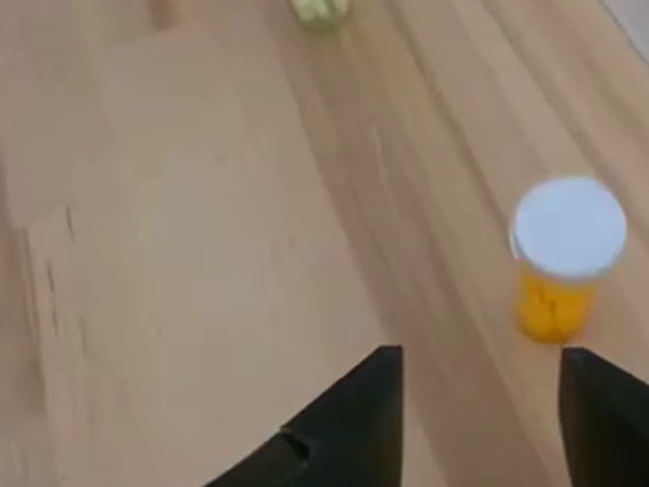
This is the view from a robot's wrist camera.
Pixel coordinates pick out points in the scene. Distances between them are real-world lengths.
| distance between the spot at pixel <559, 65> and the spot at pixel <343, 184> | 0.09 meters |
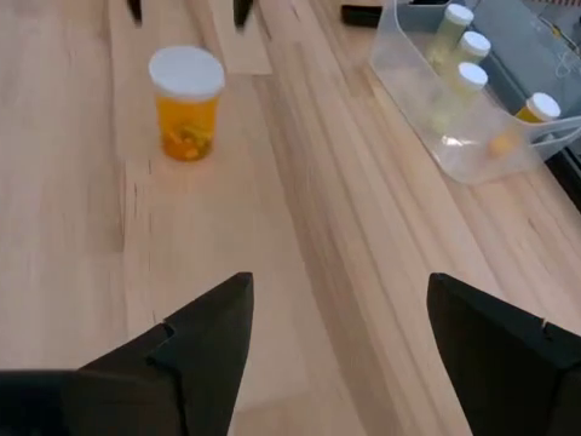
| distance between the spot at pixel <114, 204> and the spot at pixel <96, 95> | 0.10 meters |
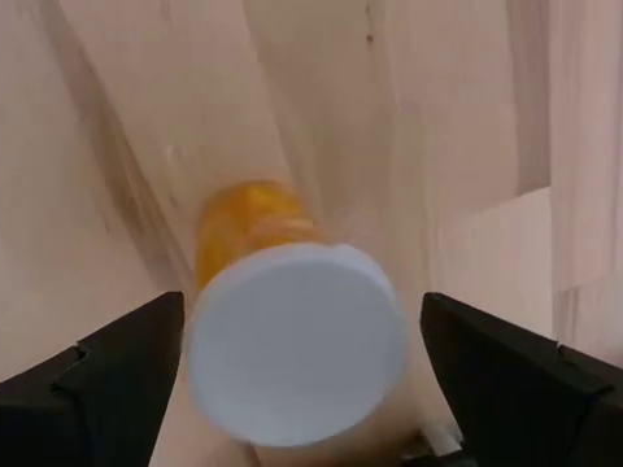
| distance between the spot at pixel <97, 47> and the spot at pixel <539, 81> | 0.14 meters |
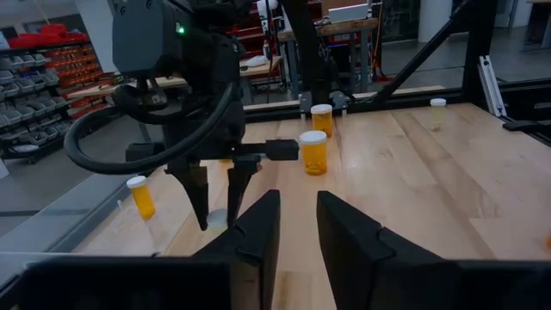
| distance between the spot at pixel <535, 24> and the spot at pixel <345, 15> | 4.19 meters |
